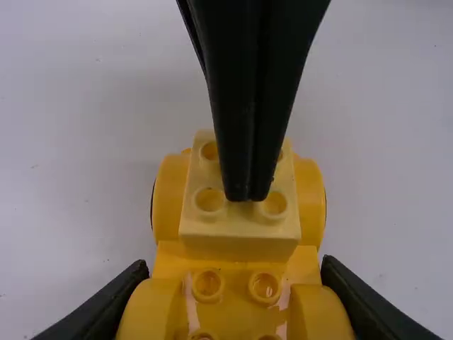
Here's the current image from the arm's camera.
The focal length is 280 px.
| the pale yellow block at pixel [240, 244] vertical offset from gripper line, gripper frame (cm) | up: 2 |
